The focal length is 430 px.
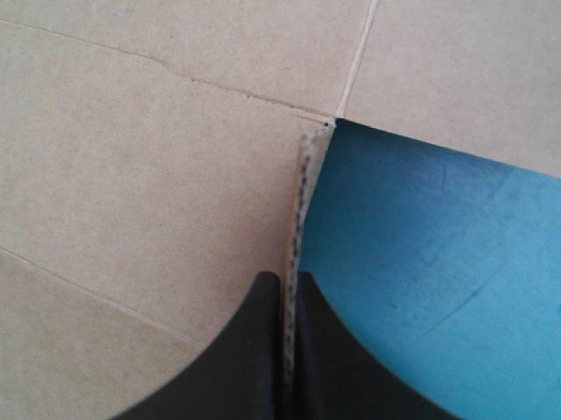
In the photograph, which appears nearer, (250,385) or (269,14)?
(250,385)

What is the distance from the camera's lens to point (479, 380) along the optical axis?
20.7 cm

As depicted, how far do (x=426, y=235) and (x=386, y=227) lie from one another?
0.019 metres

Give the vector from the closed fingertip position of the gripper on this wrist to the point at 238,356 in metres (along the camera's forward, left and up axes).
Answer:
(-0.045, 0.009, 0.002)

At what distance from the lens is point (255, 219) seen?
213mm

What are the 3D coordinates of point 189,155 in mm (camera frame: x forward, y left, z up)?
(217, 45, 17)

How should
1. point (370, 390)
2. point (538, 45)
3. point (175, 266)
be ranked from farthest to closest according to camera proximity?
1. point (175, 266)
2. point (538, 45)
3. point (370, 390)

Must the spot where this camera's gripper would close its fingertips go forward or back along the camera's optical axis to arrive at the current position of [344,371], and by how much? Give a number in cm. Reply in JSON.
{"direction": "back", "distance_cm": 4.9}

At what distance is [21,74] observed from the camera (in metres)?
0.230

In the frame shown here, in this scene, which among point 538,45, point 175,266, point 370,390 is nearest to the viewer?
point 370,390

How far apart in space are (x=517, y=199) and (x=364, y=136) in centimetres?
7.3

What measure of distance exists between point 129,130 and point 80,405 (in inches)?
6.19

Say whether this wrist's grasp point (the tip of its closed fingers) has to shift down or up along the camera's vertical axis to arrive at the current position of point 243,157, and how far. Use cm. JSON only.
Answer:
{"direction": "up", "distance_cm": 4.8}

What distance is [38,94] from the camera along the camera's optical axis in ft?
0.753

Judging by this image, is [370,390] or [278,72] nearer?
[370,390]

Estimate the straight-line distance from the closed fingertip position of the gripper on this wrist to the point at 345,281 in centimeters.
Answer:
9.7

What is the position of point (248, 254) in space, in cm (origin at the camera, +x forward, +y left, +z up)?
(21.6, 1.5, -3.2)

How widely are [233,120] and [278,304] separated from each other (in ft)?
0.413

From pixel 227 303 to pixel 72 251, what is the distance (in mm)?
90

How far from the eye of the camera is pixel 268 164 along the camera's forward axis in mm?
210

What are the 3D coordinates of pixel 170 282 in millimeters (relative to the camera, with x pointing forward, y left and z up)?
(226, 57, -48)

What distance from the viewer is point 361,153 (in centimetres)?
20.5

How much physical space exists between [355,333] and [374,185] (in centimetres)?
7.4

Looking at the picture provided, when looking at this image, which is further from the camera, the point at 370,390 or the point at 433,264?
the point at 433,264

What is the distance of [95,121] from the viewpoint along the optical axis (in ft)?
0.739

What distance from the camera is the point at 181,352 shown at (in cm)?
22.9

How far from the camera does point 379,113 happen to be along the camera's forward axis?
0.201 m
